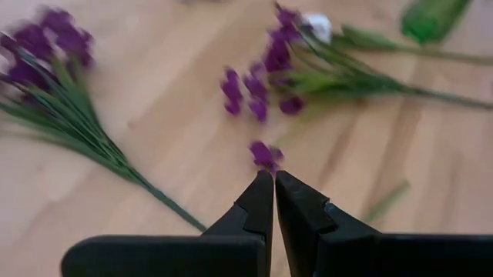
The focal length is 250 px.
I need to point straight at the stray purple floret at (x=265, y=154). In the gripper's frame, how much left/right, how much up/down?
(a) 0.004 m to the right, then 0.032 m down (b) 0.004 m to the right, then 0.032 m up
(a)
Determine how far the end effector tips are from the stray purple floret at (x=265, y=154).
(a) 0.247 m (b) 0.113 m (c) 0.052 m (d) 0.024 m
(b)
